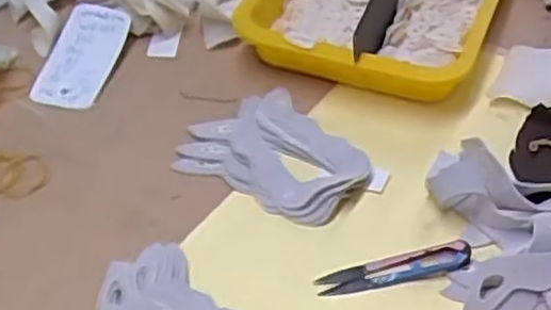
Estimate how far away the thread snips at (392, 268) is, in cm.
47.9
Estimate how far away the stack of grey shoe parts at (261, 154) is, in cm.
54.2
